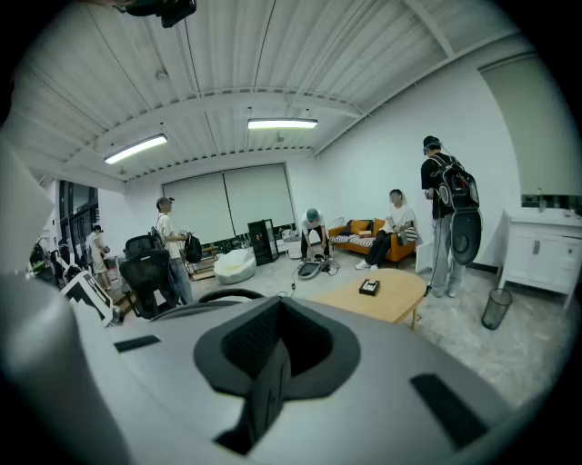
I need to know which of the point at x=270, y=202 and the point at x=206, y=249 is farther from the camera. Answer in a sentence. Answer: Measured from the camera, the farther of the point at x=270, y=202 and the point at x=206, y=249 is the point at x=270, y=202.
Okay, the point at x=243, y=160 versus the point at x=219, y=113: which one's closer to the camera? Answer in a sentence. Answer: Between the point at x=243, y=160 and the point at x=219, y=113, the lens is nearest to the point at x=219, y=113.
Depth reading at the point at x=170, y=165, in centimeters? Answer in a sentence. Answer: The estimated depth of the point at x=170, y=165 from the camera is 238 centimeters.
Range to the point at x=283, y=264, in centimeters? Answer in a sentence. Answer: The camera is separated from the point at x=283, y=264 by 268 centimeters.
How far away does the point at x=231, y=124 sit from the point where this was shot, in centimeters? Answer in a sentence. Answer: The point at x=231, y=124 lies at roughly 181 centimeters from the camera.
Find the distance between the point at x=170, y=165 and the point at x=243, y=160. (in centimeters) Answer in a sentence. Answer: The 3D distance between the point at x=170, y=165 and the point at x=243, y=160 comes to 171 centimeters.
